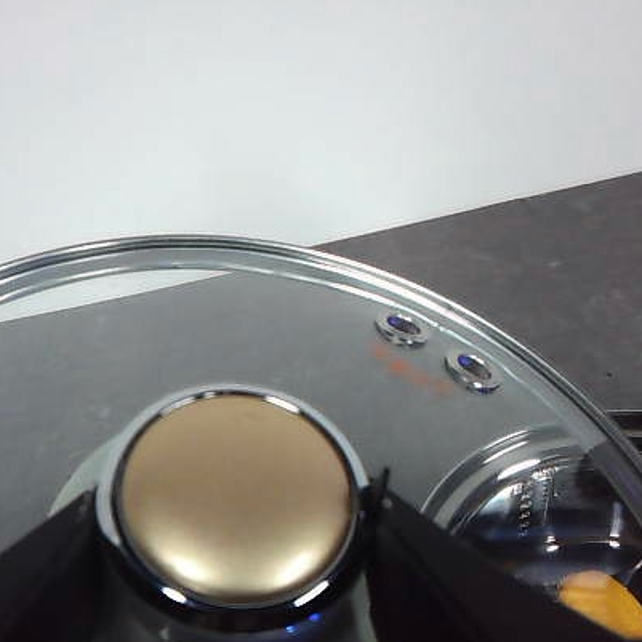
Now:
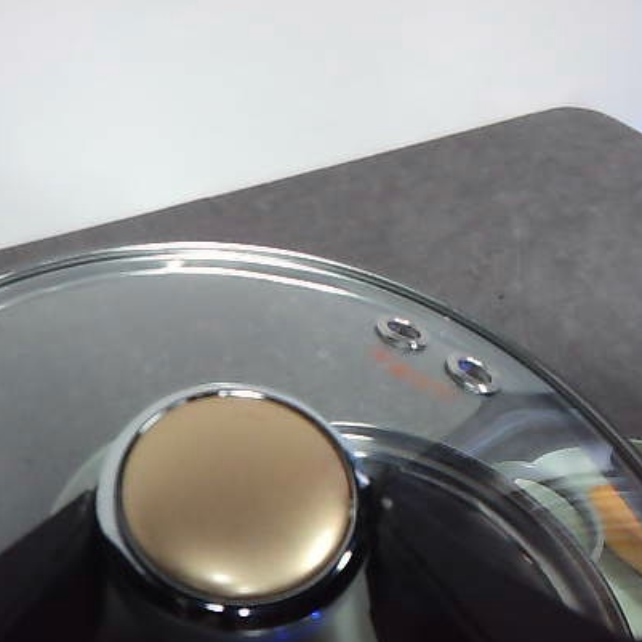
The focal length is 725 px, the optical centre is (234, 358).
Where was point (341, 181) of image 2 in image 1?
out of view
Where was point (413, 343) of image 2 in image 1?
moved
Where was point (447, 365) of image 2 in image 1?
moved
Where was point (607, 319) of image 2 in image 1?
out of view
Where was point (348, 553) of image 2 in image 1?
moved
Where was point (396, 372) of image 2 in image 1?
moved
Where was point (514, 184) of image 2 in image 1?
out of view
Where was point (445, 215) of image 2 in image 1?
out of view
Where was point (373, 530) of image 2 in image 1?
on the gripper
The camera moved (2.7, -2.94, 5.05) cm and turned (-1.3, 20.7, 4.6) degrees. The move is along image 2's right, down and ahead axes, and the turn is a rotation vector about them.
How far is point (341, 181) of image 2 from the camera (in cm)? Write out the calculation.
In image 1: out of view, so can't triangulate
Depth ≈ 88.2 cm
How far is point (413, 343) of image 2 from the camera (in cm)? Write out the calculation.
In image 1: it moved, so can't triangulate
Depth ≈ 19.6 cm
